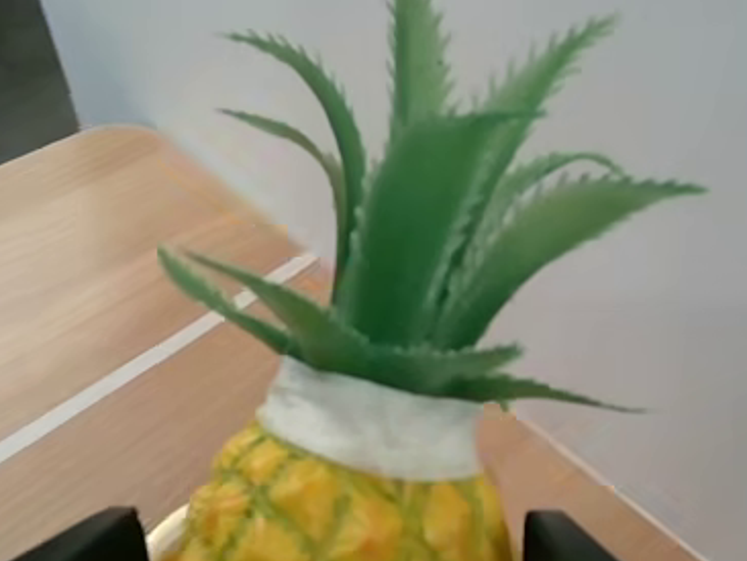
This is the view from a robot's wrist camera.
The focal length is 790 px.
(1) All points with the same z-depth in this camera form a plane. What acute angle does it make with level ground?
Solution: 45 deg
